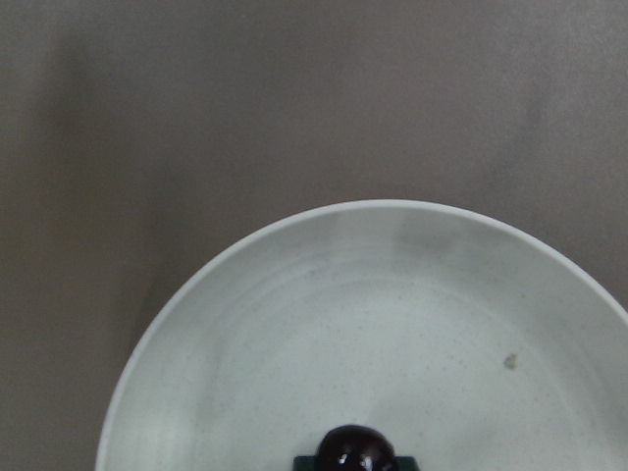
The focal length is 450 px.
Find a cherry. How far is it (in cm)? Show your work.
Position in the image: (349, 446)
Opposite edges: (318, 447), (392, 447)
Apparent size = 392 - 318 = 74 px
Physical size ≈ 2.5 cm
Depth = focal length * physical size / apparent size = 450 * 2.5 / 74 = 15.2 cm
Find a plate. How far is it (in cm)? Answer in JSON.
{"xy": [424, 323], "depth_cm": 17.8}
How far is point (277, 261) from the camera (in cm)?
17.4
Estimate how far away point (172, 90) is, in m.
0.205
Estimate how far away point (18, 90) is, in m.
0.212
